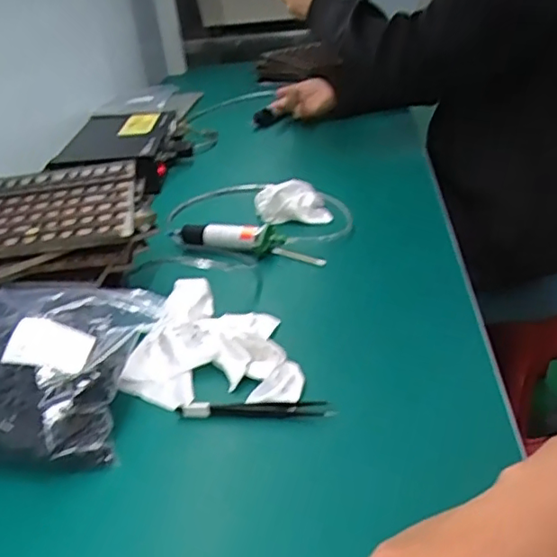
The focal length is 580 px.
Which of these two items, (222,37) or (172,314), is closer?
(172,314)

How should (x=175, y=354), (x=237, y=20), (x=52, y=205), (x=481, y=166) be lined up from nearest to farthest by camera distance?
(x=175, y=354), (x=52, y=205), (x=481, y=166), (x=237, y=20)

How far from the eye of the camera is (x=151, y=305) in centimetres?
51.1

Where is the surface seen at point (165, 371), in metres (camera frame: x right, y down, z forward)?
(-0.099, 0.081, 0.510)

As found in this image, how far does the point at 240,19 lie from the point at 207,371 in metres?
1.485

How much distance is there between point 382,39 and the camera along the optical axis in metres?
0.831

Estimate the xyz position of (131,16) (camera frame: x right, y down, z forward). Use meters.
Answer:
(-0.371, -0.663, 1.485)

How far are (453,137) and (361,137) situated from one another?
166 mm

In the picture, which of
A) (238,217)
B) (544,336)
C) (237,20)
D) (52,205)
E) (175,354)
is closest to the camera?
(175,354)

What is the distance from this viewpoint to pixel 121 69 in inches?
62.95

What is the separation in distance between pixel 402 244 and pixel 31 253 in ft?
1.377

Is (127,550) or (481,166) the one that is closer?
(127,550)

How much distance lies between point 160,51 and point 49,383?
1.270m

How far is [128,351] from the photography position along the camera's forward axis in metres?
0.471

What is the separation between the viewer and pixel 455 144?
1056 mm

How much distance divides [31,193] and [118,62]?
1.114 meters

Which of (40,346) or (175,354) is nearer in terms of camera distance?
(40,346)

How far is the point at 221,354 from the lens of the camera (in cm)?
50.0

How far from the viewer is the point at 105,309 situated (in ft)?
1.620

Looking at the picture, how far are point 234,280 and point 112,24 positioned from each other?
1.174m

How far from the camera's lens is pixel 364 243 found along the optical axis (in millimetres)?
691

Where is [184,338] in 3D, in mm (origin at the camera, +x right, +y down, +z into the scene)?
(-86, 55, 532)

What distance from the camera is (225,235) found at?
2.222 feet
